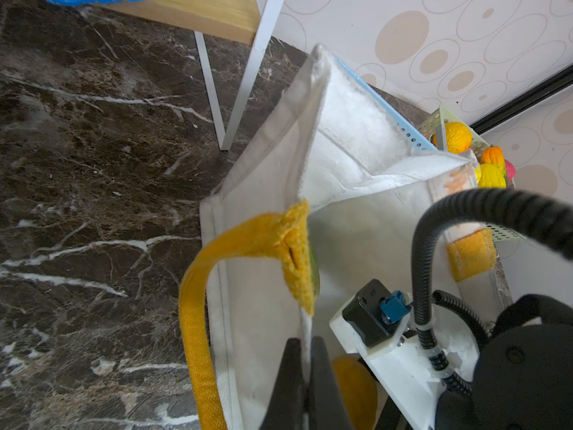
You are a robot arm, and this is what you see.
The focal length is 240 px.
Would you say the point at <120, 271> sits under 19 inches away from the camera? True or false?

true

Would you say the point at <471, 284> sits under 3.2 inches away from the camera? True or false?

false

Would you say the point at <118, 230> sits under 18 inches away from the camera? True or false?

true

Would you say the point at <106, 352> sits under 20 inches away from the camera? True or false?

true

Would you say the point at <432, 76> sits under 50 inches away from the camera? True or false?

true

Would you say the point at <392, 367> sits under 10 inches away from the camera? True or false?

true

